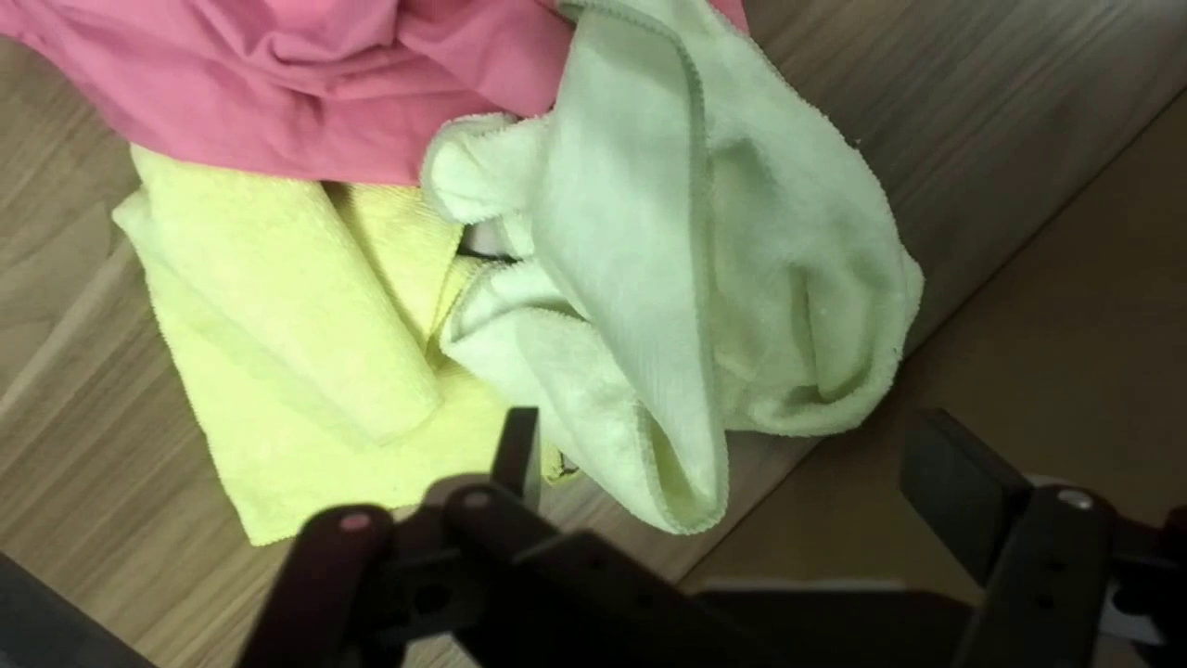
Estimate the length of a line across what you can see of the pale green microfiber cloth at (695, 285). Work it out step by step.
Physical span ≈ 17.4 cm
Edge pixels: (518, 123), (849, 427)
Span in pixels = √((849 − 518)² + (427 − 123)²) = 449 px
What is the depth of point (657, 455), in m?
0.25
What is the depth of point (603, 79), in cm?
22.5
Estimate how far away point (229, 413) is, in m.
0.31
